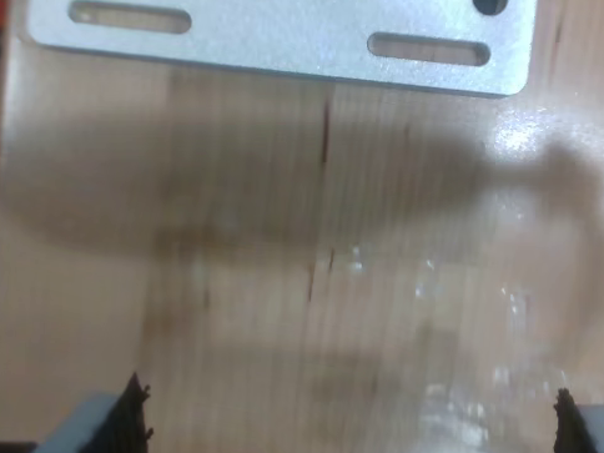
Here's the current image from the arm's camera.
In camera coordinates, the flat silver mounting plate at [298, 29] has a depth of 203 mm.
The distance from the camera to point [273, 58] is 204 mm.
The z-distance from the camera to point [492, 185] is 208 mm.
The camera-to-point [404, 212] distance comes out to 210 mm.
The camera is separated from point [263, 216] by 213 mm.
